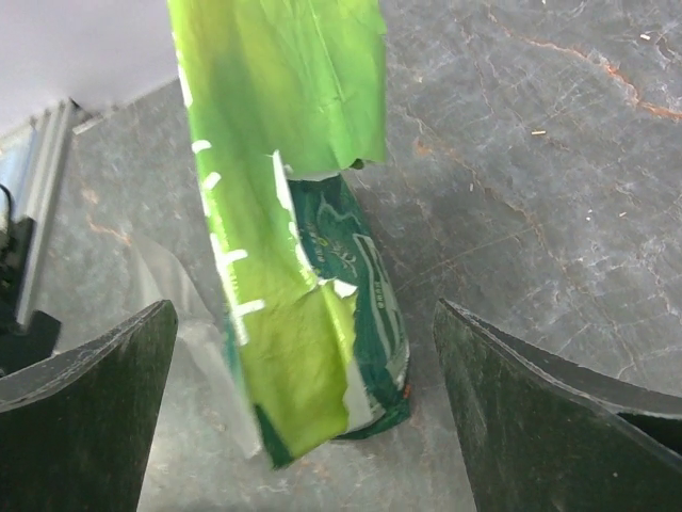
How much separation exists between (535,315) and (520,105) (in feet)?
0.575

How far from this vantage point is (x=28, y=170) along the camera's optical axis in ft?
2.023

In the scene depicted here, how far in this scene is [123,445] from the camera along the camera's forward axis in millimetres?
104

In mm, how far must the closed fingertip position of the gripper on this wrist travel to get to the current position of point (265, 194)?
47

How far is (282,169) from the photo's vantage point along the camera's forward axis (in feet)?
0.597

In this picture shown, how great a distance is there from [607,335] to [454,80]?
0.808 feet

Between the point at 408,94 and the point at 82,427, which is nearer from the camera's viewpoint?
the point at 82,427

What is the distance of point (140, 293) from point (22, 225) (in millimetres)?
242

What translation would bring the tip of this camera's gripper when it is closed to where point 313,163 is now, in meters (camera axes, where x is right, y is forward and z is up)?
(0.000, 0.053, 0.058)

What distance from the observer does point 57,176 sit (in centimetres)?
58.4

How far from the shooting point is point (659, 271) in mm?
288

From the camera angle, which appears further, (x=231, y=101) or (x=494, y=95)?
(x=494, y=95)

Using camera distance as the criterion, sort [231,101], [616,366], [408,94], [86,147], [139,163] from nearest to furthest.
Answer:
[231,101]
[616,366]
[408,94]
[139,163]
[86,147]

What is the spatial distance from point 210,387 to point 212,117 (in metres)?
0.250

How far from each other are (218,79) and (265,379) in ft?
0.416

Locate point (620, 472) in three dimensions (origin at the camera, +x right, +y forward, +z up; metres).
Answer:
(0.037, 0.064, -0.029)

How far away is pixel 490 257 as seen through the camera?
329 mm

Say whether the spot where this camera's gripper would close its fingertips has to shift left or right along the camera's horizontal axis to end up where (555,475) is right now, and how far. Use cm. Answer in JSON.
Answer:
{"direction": "right", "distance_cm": 4.8}

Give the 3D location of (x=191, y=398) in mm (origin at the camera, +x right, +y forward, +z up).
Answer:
(-121, 363, -115)

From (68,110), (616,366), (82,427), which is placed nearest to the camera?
(82,427)

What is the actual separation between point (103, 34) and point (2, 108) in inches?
8.71

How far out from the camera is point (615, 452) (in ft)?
0.211

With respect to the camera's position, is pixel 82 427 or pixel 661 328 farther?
pixel 661 328

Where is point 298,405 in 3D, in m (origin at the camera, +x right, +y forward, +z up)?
(-0.013, 0.136, -0.045)

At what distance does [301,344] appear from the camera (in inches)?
5.58

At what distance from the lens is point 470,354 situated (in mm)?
118

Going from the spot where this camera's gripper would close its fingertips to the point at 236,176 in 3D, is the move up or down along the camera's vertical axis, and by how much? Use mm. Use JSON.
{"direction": "up", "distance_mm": 47}
